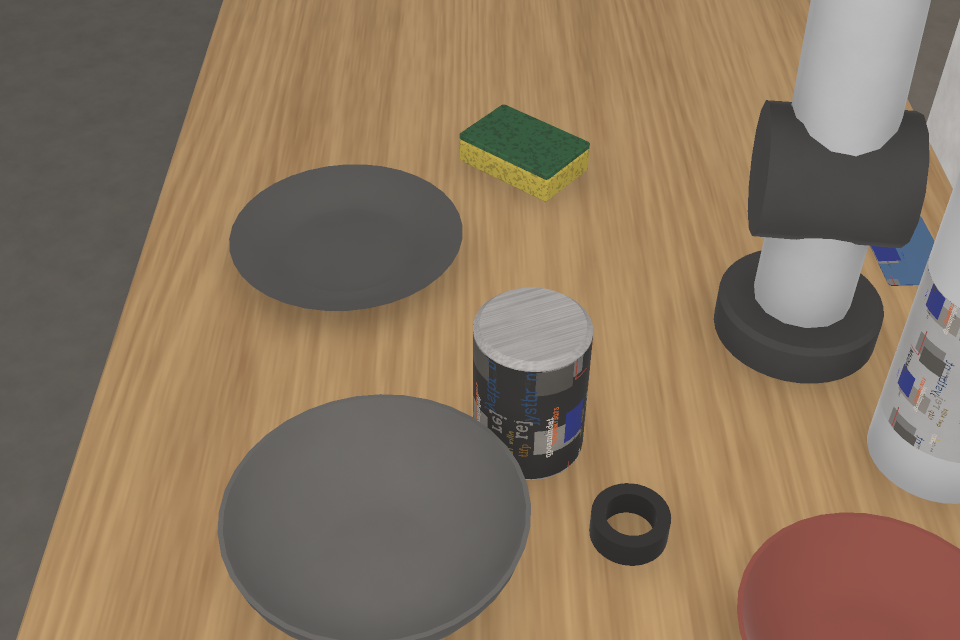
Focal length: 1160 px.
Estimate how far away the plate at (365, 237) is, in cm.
91.5
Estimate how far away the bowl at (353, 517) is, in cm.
67.1
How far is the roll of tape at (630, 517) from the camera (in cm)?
75.9
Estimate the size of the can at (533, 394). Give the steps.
Physical span ≈ 12.6 cm
Edges: (533, 287), (533, 479)
Apparent span = 479 − 287 = 192 px
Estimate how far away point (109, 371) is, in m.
0.830
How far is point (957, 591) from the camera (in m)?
0.673
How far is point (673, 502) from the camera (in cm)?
74.6
